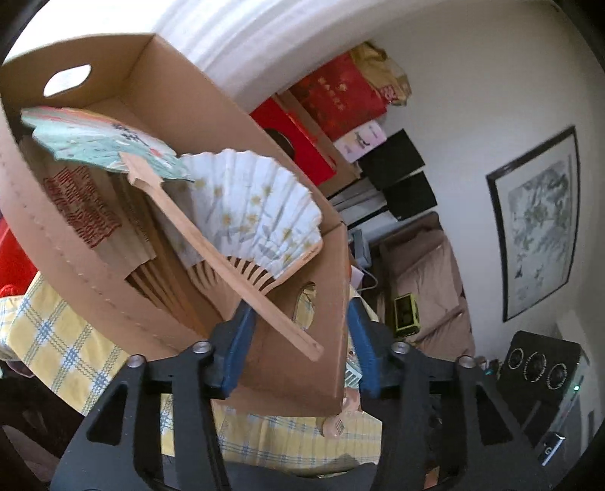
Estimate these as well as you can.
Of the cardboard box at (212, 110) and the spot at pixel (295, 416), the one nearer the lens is the spot at pixel (295, 416).
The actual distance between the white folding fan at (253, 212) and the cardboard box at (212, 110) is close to 14 centimetres.
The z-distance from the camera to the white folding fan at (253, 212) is 23 centimetres.
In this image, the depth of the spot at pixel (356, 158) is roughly 74 centimetres.
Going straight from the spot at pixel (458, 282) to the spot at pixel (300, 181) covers 145 centimetres.
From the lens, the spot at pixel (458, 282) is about 124 centimetres away.
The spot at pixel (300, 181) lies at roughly 27 centimetres from the camera.
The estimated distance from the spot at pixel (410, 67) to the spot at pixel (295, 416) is 122 centimetres.
